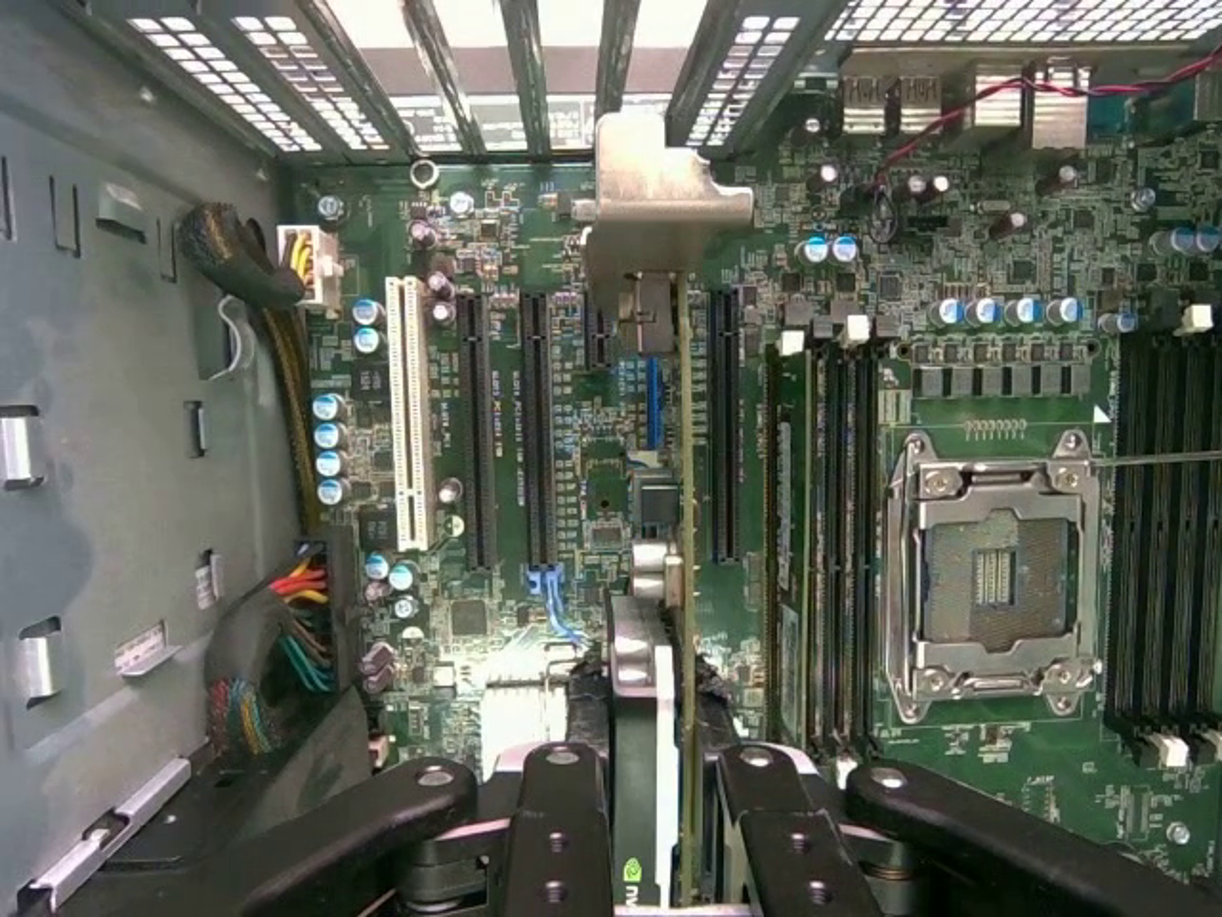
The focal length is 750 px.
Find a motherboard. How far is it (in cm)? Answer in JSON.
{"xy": [957, 574], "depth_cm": 25.9}
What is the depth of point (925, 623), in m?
0.260
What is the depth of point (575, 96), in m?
0.195
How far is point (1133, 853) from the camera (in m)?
0.276
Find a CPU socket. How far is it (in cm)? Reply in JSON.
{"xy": [990, 616], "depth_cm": 26.1}
